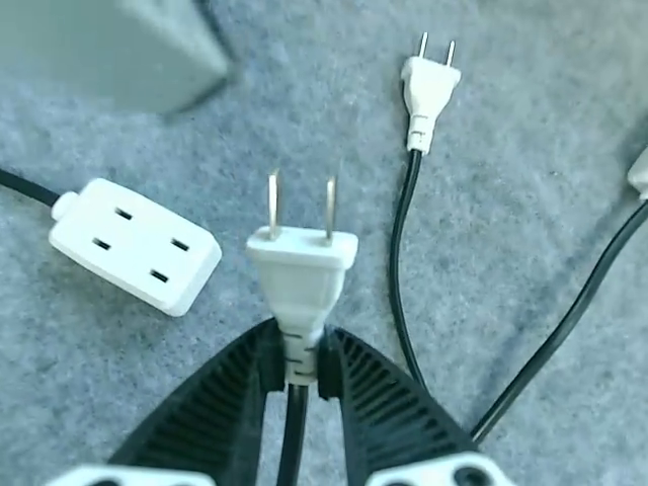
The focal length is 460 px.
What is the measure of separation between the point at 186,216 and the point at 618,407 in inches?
7.22

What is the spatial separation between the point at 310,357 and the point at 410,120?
0.117m

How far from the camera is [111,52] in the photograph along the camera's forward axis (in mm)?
184

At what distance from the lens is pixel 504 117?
0.201m

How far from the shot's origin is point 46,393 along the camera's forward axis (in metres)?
0.152

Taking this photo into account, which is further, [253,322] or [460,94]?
[460,94]

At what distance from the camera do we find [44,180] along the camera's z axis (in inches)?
6.67

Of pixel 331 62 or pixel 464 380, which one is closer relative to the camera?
pixel 464 380

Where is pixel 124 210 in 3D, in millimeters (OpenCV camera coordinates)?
(-70, -11, 152)

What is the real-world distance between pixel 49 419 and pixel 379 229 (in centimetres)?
13.2

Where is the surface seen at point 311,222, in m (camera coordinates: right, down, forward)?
(-0.009, -0.008, 0.179)

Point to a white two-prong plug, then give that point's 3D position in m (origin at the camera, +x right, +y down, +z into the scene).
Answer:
(302,258), at (-0.007, 0.003, 0.097)

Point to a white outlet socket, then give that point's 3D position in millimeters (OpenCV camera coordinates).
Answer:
[134, 258], at (-65, 5, 148)

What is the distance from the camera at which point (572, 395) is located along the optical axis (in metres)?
0.178

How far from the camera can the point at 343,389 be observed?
0.328ft

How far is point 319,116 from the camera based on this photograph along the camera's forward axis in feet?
0.620

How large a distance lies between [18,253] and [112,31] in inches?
3.77

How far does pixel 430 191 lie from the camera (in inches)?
7.42

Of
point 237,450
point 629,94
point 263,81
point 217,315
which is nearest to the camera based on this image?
point 237,450
